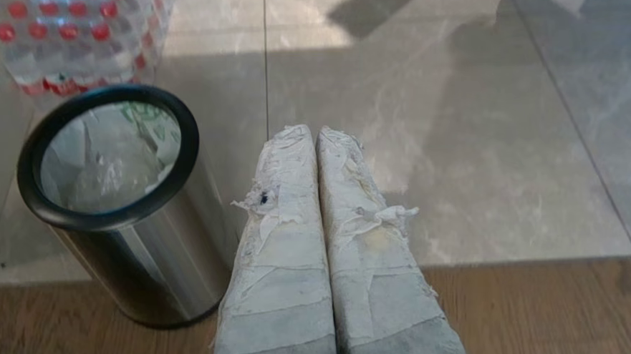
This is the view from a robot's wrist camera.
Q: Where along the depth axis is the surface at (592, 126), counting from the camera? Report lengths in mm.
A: 966
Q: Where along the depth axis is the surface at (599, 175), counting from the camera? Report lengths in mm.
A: 905
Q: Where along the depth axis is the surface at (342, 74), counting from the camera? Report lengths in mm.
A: 1033
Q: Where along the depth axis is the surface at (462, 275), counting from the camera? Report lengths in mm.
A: 796
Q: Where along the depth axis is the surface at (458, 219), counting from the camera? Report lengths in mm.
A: 848
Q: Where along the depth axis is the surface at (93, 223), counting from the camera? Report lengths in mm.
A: 450
